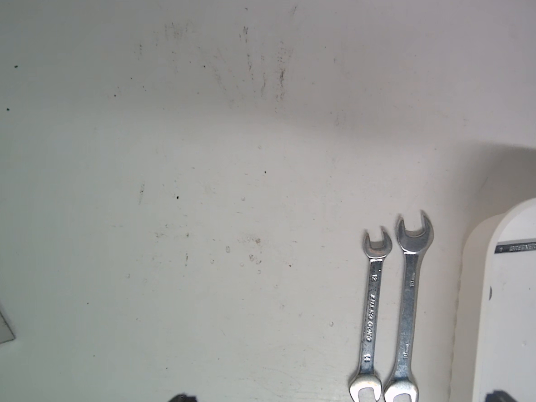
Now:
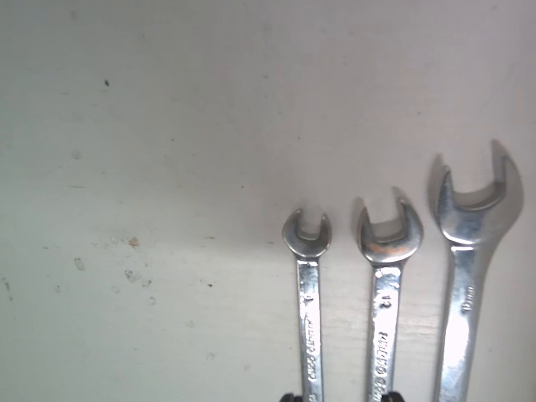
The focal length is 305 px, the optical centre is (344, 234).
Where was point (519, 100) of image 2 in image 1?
[429, 195]
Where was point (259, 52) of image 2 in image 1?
[329, 168]
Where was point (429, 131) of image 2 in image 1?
[395, 203]
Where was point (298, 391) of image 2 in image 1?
[325, 331]
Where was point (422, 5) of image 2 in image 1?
[392, 159]
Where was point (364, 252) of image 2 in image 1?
[366, 254]
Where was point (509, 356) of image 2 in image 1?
[434, 315]
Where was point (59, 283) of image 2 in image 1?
[214, 259]
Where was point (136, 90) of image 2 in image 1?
[277, 176]
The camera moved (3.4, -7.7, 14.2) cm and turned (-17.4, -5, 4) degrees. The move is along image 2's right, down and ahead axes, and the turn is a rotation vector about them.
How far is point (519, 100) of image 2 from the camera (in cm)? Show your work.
Match in image 1: (429, 195)
Lens distortion: small, but non-square pixels can throw off triangulation
Depth by eye: about 11.4 cm
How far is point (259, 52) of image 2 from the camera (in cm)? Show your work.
Match in image 1: (329, 168)
Lens distortion: small, but non-square pixels can throw off triangulation
Depth by eye: about 11.0 cm
